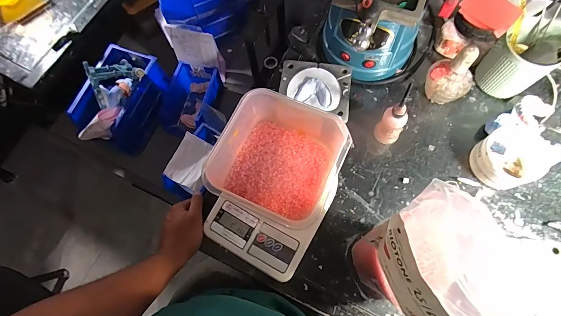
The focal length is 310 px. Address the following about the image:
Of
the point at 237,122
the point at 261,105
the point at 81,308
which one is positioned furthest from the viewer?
the point at 261,105

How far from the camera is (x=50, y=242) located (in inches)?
50.28

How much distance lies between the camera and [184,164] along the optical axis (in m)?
0.690

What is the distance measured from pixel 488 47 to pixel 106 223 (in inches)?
54.32

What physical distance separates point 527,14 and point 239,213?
644 millimetres

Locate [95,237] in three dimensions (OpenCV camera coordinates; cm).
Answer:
(-76.0, 32.5, 128.0)

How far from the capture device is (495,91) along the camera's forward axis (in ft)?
1.851

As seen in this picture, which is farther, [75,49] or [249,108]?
[75,49]

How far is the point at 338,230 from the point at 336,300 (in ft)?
0.351

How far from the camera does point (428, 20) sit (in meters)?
0.653

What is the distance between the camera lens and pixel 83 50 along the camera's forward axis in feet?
2.572

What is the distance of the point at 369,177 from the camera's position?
1.796 feet

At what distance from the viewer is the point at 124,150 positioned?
31.35 inches

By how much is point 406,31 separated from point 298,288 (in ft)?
1.474

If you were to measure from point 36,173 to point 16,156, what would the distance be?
0.135 metres

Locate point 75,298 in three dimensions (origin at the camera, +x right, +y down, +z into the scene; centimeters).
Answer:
(-21.3, 14.6, 32.3)

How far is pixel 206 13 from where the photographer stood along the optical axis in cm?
75.9

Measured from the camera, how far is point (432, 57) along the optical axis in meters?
0.640

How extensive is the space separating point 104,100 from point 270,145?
42.8 centimetres

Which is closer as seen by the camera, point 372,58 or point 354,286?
point 354,286

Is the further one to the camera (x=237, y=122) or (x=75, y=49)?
(x=75, y=49)

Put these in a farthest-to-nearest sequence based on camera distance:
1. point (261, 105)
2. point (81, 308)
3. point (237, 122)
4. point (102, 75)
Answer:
point (102, 75)
point (261, 105)
point (237, 122)
point (81, 308)

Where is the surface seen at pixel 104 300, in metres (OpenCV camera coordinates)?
(-0.191, 0.155, 0.338)
